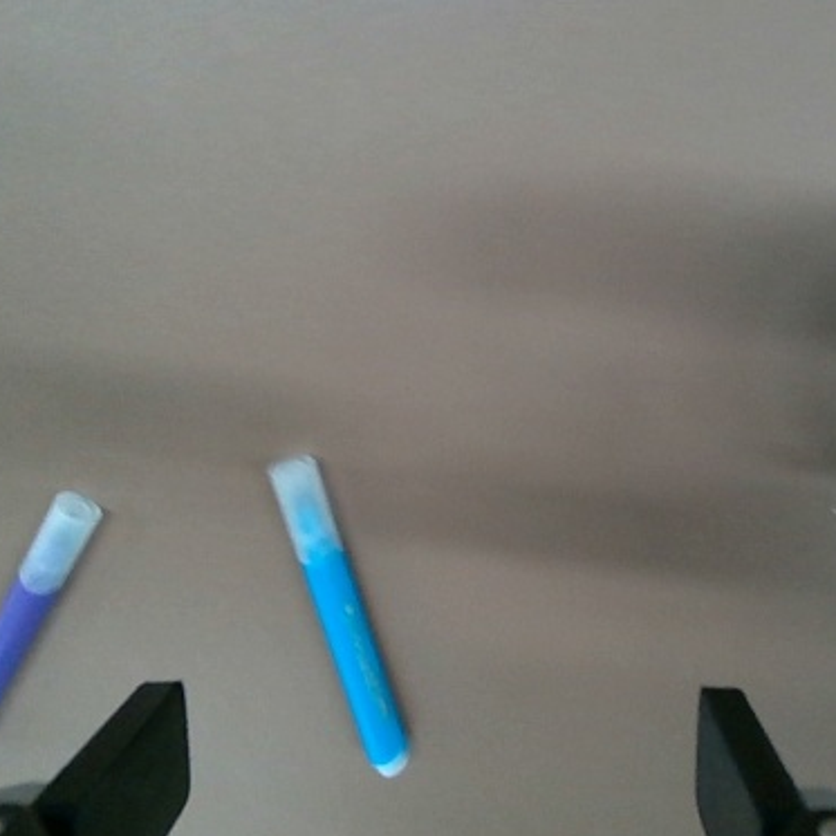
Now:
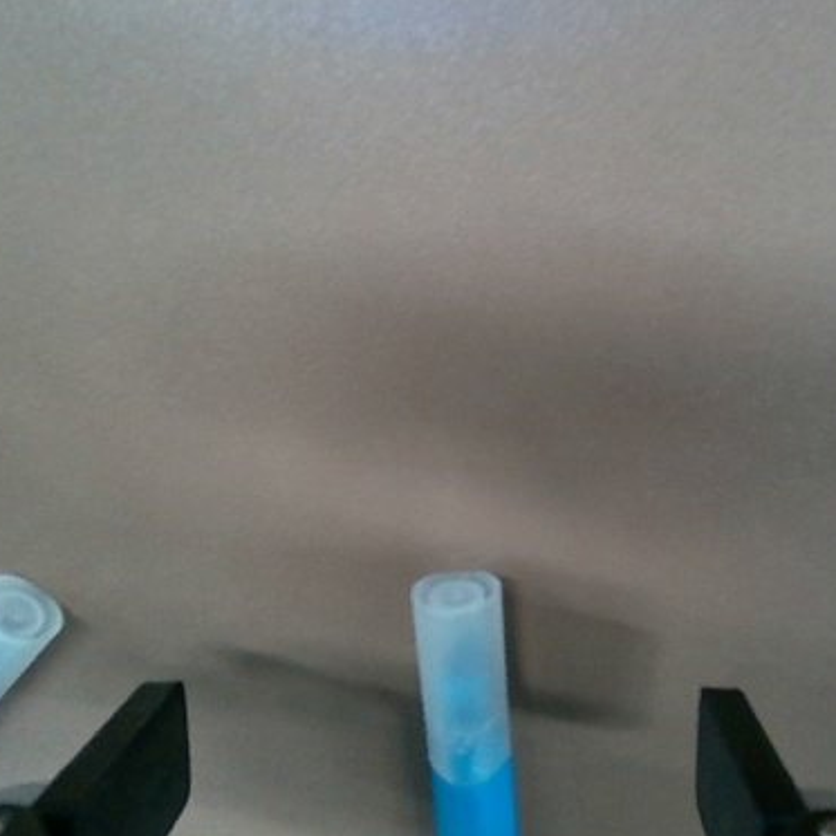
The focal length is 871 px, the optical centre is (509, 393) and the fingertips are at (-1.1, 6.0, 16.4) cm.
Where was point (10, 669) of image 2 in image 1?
[80, 538]
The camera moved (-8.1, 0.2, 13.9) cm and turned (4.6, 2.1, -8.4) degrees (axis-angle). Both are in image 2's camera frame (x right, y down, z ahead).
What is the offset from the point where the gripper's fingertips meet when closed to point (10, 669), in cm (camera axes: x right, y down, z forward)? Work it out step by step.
In image 1: (80, 538)
Lens distortion: small
Corrected for the turn = (80, 538) rotated by (-4.6, -2.1, 8.4) degrees = (11, 545)
Disparity in y = 545 − 669 = -124 px
Pixels from centre = 545 − 393 = 152 px
Depth = (focal length × move down − pixels from centre × move ahead) ÷ disparity = (871 × 0.2 − 152 × 13.9) ÷ (-124) = (174.2 − 2112.8) ÷ (-124) = -1938.6 ÷ (-124) = 15.6 cm
Right of the camera ≈ -9.1 cm
Down from the camera ≈ 5.0 cm
Offset = (right, down, depth) − fingertips = (-9.1, 5.0, 15.6) − (-1.1, 6.0, 16.4) = (-8.0, -1.0, -0.8) cm
Between the fingers? no
